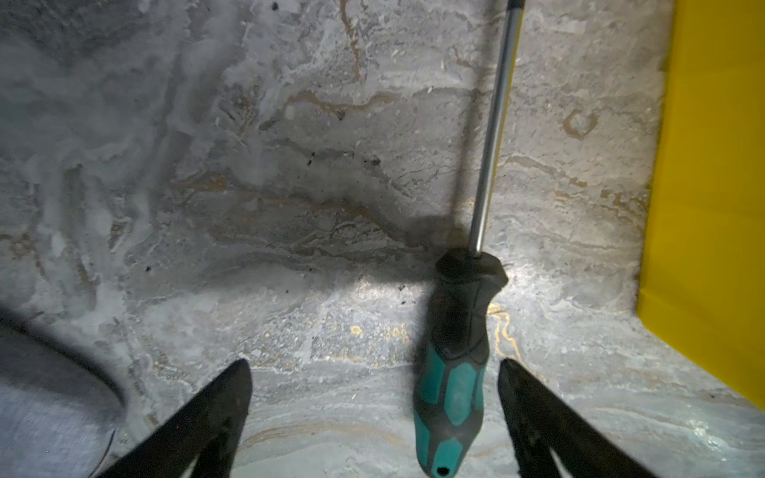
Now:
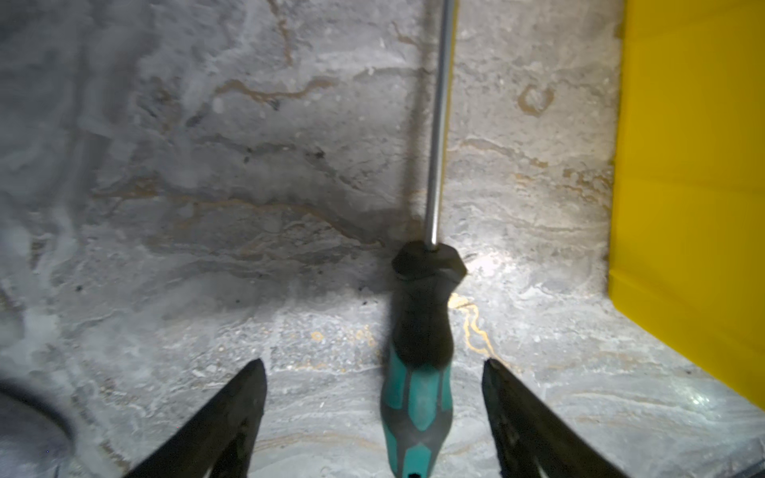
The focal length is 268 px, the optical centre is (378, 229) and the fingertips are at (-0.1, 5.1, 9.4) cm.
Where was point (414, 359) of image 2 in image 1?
[454, 357]
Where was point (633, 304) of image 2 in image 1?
[662, 321]
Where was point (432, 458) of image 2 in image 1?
[462, 454]
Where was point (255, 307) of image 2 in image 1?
[302, 298]
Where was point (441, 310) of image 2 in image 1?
[481, 313]
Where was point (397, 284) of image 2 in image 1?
[437, 286]
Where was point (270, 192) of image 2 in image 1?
[327, 194]
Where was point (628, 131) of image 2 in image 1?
[667, 157]
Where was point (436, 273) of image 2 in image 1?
[480, 278]
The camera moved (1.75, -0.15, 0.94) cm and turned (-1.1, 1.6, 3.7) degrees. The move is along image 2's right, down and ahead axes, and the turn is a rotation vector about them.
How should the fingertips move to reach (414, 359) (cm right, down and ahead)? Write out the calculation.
Match in image 1: (454, 357)
Lens distortion: small
Corrected for the turn = (454, 357) rotated by (1.1, -1.6, -3.7) degrees = (453, 345)
Disparity in x = 453 - 414 = 39 px
Pixels from centre = 453 - 378 = 75 px
Depth = (focal length * move right - pixels from centre * move ahead) / disparity = (268 * 1.75 - 75 * 0.94) / 39 = (469 - 70.5) / 39 = 398.5 / 39 = 10.2 cm
Right of the camera: about 1.4 cm
Down from the camera: about 4.6 cm
Offset = (right, down, depth) - fingertips = (1.4, 4.6, 10.2) - (-0.1, 5.1, 9.4) = (1.5, -0.5, 0.8) cm
Between the fingers? maybe
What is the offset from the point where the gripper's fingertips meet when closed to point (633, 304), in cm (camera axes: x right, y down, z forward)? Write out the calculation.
Match in image 1: (662, 321)
Lens distortion: small
Corrected for the turn = (662, 321) rotated by (1.1, -1.6, -3.7) degrees = (650, 295)
Disparity in x = 650 - 633 = 17 px
Pixels from centre = 650 - 378 = 272 px
Depth = (focal length * move right - pixels from centre * move ahead) / disparity = (268 * 1.75 - 272 * 0.94) / 17 = (469 - 255.68) / 17 = 213.32 / 17 = 12.5 cm
Right of the camera: about 11.9 cm
Down from the camera: about 3.3 cm
Offset = (right, down, depth) - fingertips = (11.9, 3.3, 12.5) - (-0.1, 5.1, 9.4) = (12.0, -1.8, 3.1) cm
Between the fingers? no
